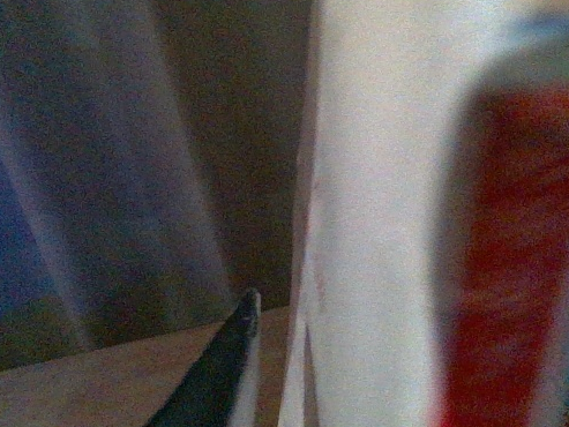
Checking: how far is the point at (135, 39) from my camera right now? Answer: approx. 37 cm
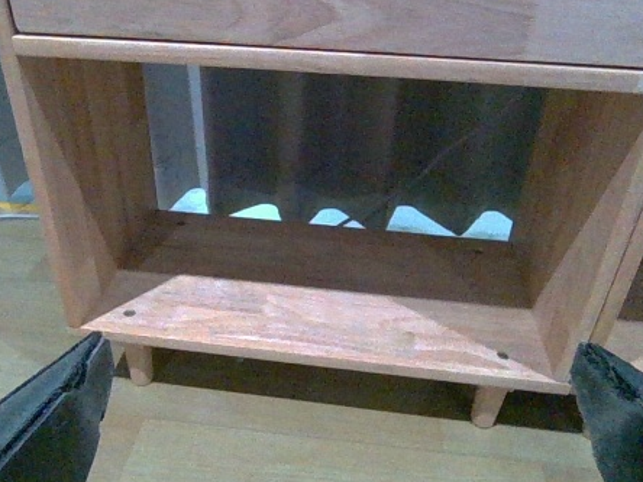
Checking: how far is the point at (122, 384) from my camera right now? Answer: approx. 82 cm
